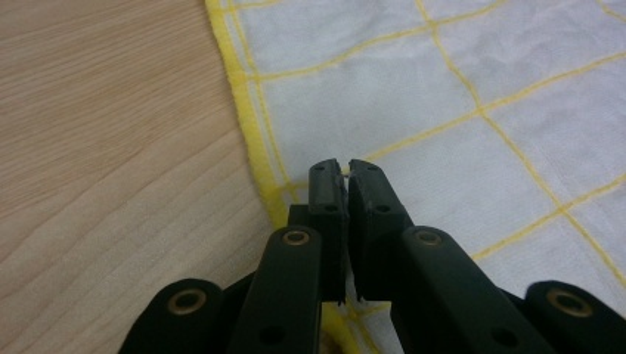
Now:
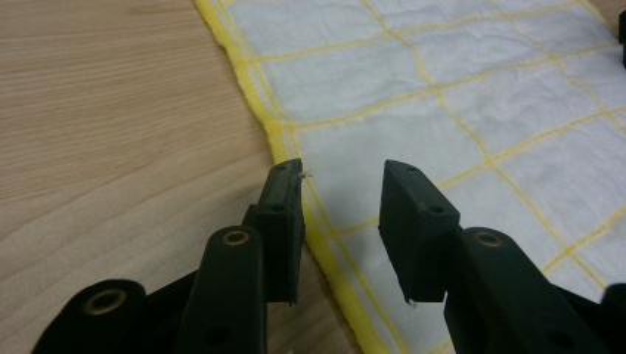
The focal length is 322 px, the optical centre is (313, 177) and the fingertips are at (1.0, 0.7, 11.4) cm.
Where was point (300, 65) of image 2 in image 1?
[280, 12]
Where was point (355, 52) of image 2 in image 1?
out of view
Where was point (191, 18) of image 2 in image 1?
out of view
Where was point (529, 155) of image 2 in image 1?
[531, 102]
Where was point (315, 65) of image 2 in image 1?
[296, 12]
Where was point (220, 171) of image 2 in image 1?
[212, 146]
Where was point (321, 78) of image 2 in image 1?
[300, 25]
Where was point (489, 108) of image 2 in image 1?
[491, 48]
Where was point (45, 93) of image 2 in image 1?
[25, 97]
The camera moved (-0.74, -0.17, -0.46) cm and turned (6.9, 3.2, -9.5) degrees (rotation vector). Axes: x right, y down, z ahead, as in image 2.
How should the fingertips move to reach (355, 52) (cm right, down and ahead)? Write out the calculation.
In image 1: out of view, so can't triangulate
Estimated depth ~ 17.4 cm
Right of the camera = (x - centre x) * depth / focal length = (355 - 313) * 17.4 / 322 = 2.3 cm
Down from the camera = (y - centre y) * depth / focal length = (52 - 177) * 17.4 / 322 = -6.8 cm
Offset = (right, down, depth) - fingertips = (2.3, -6.8, 17.4) - (1.0, 0.7, 11.4) = (1.3, -7.5, 6.0) cm
Between the fingers? no
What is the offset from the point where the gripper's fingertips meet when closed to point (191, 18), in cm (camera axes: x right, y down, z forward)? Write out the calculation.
In image 1: out of view, so can't triangulate
Estimated depth ~ 16.7 cm
Right of the camera = (x - centre x) * depth / focal length = (191 - 313) * 16.7 / 322 = -6.3 cm
Down from the camera = (y - centre y) * depth / focal length = (18 - 177) * 16.7 / 322 = -8.2 cm
Offset = (right, down, depth) - fingertips = (-6.3, -8.2, 16.7) - (1.0, 0.7, 11.4) = (-7.3, -8.9, 5.3) cm
Between the fingers? no
